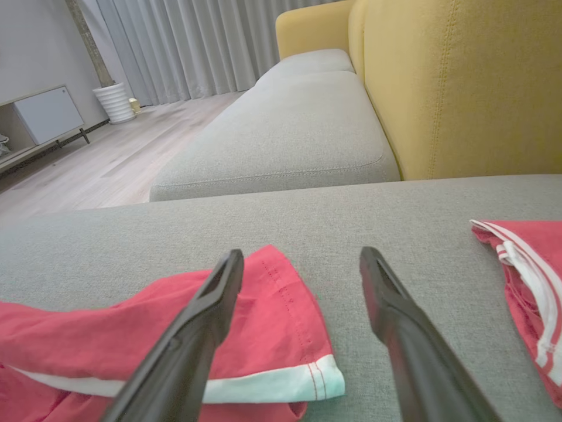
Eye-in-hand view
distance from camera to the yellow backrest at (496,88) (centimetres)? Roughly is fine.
40 centimetres.
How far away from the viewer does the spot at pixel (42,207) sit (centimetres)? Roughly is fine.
The spot at pixel (42,207) sits about 162 centimetres away.
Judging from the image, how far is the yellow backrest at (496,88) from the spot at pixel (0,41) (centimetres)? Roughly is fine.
My estimate is 339 centimetres.
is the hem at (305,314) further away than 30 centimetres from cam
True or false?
false
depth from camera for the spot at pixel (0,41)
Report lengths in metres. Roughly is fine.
About 2.35 metres.
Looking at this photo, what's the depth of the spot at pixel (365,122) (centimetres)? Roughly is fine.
Roughly 73 centimetres from the viewpoint.
